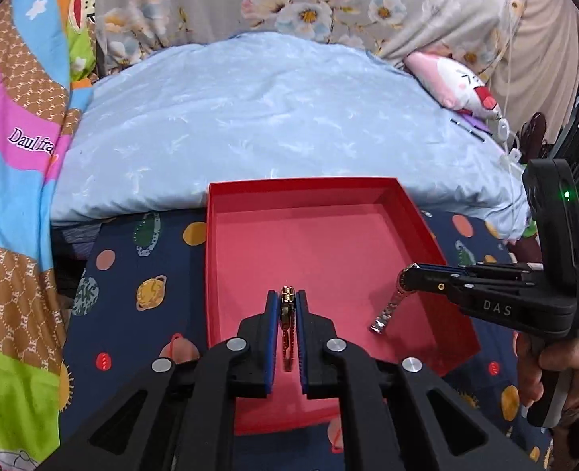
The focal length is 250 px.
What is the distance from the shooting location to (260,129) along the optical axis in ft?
1.176

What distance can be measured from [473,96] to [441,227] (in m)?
0.739

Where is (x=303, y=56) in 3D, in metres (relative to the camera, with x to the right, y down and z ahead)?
(0.052, -0.617, 0.684)

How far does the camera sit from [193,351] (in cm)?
19.6

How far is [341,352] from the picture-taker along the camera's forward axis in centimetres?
6.8

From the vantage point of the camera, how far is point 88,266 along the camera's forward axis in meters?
0.231

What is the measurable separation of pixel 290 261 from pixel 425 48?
110.8 cm

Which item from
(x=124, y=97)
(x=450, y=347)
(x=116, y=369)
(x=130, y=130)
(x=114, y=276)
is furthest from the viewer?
(x=124, y=97)

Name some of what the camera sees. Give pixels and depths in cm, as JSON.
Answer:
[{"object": "dark blue sheet", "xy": [135, 277], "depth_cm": 23.3}, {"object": "silver watch", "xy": [392, 307], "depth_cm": 21.3}, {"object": "pale blue crinkled quilt", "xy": [266, 110], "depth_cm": 40.2}, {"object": "gold watch", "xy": [287, 313], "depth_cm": 11.2}, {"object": "red box", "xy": [414, 213], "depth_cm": 27.4}]

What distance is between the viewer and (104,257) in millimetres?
242

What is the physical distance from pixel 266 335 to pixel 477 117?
1.121m

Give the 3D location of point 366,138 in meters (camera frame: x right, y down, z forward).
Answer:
(0.134, -0.169, 0.389)

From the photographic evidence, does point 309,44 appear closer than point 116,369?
No

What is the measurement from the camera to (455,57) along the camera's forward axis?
27.61 inches

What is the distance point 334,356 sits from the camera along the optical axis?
0.221ft

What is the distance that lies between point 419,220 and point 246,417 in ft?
0.910

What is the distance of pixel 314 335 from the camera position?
7.9 cm

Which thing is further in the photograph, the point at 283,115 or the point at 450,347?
the point at 283,115
